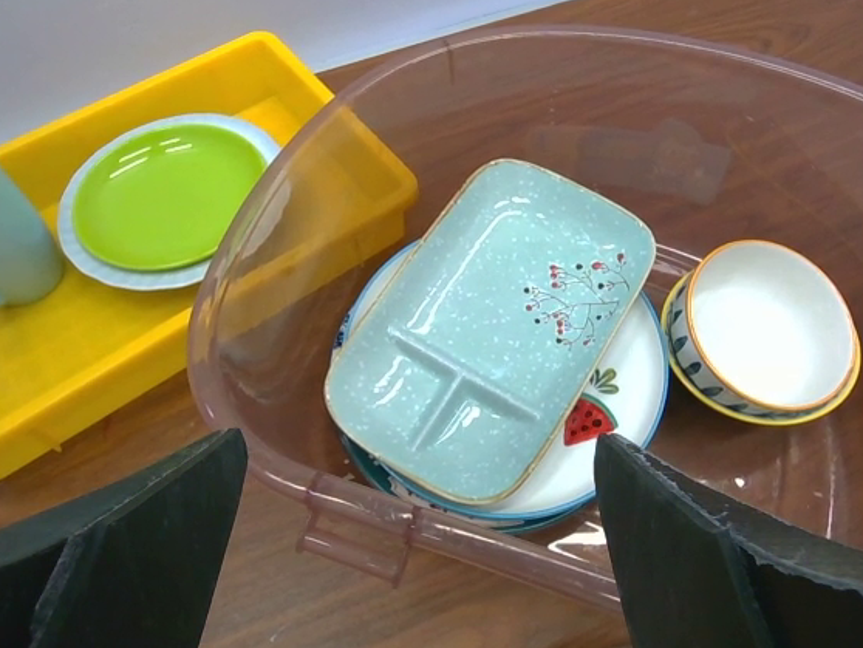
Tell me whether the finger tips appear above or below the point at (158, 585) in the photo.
above
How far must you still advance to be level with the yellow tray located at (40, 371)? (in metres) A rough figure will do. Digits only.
0.20
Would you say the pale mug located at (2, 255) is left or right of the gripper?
left
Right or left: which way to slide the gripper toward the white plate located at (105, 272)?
left
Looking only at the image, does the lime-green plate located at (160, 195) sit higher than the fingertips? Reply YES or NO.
YES
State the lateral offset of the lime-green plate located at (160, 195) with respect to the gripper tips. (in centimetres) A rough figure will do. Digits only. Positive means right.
-22
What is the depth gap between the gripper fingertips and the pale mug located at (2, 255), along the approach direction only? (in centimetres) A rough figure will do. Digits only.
25
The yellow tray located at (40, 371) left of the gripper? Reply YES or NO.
YES
